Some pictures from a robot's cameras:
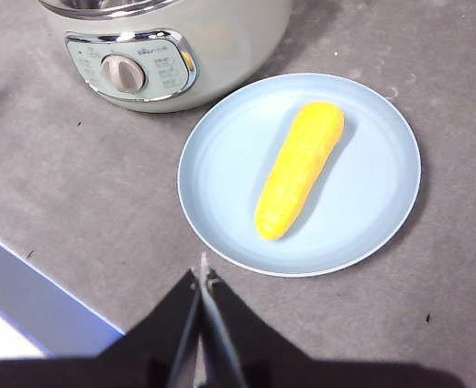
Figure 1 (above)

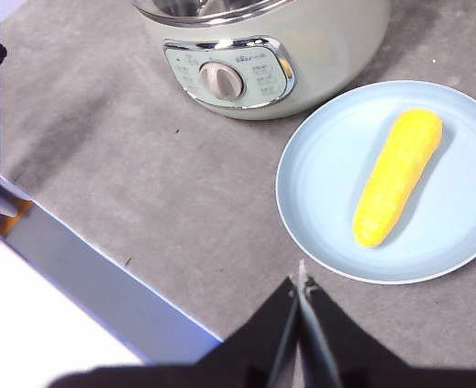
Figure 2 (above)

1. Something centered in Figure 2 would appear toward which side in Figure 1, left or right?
left
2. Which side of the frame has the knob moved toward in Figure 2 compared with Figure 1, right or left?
right
